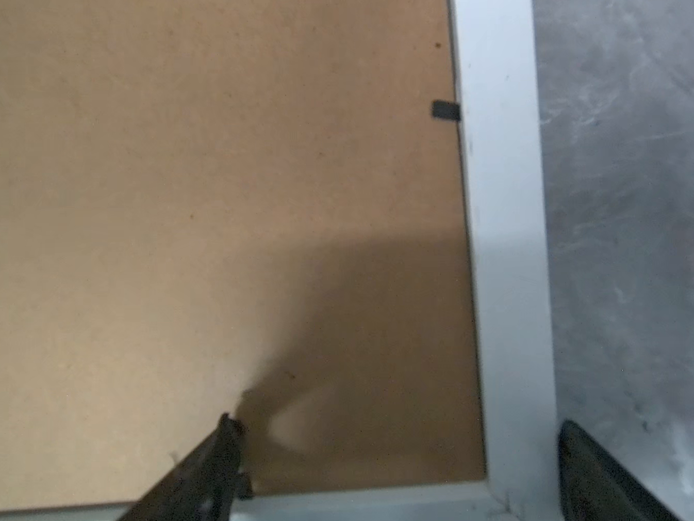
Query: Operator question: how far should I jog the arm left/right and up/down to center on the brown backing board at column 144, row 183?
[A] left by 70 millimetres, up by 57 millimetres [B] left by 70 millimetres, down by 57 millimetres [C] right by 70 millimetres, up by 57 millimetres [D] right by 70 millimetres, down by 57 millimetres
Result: A
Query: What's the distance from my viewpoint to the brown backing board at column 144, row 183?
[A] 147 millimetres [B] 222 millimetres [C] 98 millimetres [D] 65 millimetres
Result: C
